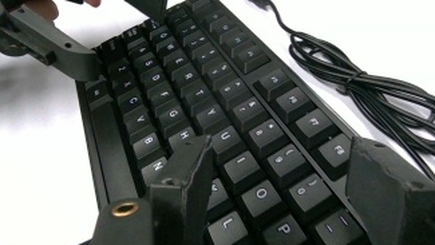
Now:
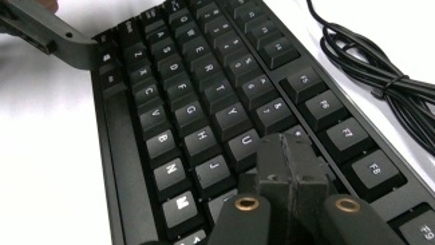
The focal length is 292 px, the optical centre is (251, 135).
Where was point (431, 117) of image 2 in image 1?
[388, 105]
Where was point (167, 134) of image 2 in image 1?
[153, 137]
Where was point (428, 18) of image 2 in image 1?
[383, 23]
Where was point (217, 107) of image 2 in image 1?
[197, 110]
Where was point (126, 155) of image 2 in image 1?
[114, 159]
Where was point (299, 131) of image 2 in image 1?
[272, 124]
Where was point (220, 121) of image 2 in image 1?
[200, 121]
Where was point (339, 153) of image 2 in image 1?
[307, 139]
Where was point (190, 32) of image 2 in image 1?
[170, 46]
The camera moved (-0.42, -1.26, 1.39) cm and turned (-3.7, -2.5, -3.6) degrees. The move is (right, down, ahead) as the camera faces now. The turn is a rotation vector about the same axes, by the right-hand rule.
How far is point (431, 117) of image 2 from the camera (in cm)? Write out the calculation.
Match in image 1: (388, 105)
Lens distortion: small
Corrected for the turn = (388, 105) rotated by (3.7, 2.5, 3.6) degrees = (407, 94)
Parallax in x = 407 - 431 = -24 px
Pixels from centre = 407 - 251 = 156 px
Depth = (focal length * move right - pixels from centre * move ahead) / parallax = (292 * (-0.42) - 156 * 1.39) / (-24) = (-122.64 - 216.84) / (-24) = -339.48 / (-24) = 14.1 cm
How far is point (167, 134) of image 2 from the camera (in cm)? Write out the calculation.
Match in image 1: (153, 137)
Lens distortion: small
Corrected for the turn = (153, 137) rotated by (3.7, 2.5, 3.6) degrees = (167, 113)
Parallax in y = 113 - 134 = -21 px
Pixels from centre = 113 - 135 = -22 px
Depth = (focal length * move down - pixels from centre * move ahead) / parallax = (292 * (-1.26) - (-22) * 1.39) / (-21) = (-367.92 - (-30.58)) / (-21) = -337.34 / (-21) = 16.1 cm
